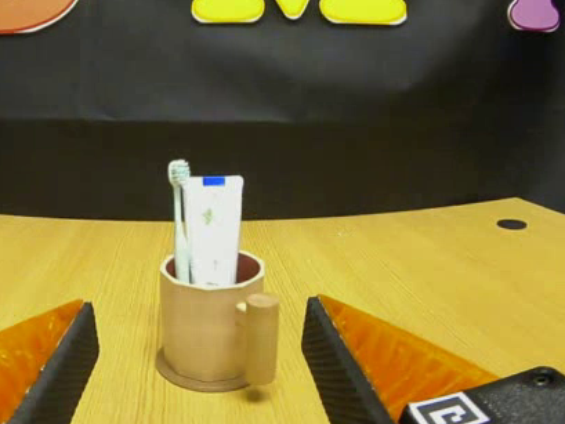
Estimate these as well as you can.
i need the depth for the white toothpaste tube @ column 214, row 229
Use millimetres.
320 millimetres
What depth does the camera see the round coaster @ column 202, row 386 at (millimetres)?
295 millimetres
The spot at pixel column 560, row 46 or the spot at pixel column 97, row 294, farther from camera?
the spot at pixel column 560, row 46
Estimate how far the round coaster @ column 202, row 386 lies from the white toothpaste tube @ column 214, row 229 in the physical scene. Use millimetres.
132 millimetres
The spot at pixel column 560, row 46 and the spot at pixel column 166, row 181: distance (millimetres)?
762 millimetres
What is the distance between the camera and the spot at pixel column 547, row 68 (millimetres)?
679 millimetres
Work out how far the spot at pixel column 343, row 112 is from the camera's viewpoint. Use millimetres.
637 millimetres
